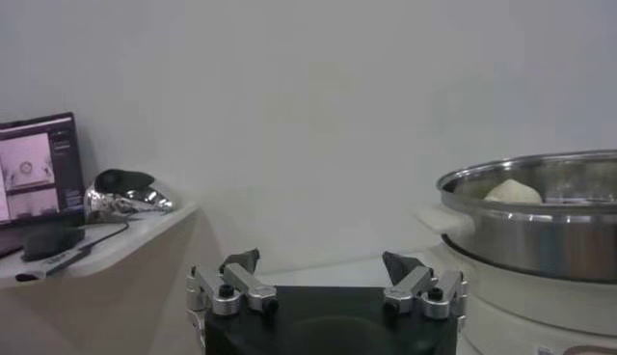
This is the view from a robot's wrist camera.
greater camera distance (the steamer seen at (540, 227), the laptop screen seen at (37, 167)): the laptop screen
distance the laptop screen seen at (37, 167) to the steamer seen at (540, 227): 97 cm
distance pixel (97, 164) to pixel (478, 121): 89 cm
depth at pixel (57, 306): 83 cm
depth to pixel (478, 121): 69 cm
camera range to pixel (523, 111): 68 cm
pixel (153, 123) camera range: 74 cm
camera depth of pixel (89, 164): 77 cm
